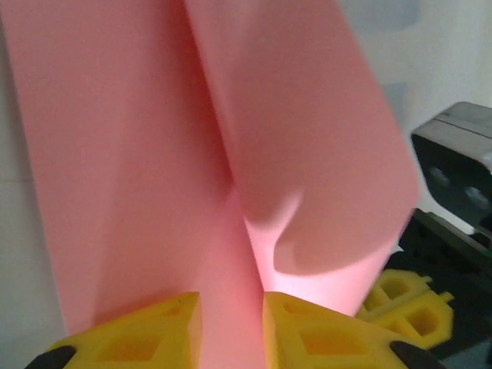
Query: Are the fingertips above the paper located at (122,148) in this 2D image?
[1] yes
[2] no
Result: 2
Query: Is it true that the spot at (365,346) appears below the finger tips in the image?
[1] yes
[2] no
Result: 1
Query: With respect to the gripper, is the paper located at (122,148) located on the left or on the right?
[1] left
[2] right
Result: 1
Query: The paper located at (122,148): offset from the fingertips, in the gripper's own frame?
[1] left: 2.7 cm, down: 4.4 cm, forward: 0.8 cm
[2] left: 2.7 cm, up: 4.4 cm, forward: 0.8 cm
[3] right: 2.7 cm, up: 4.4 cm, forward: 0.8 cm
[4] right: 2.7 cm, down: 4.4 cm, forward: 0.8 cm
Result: 2
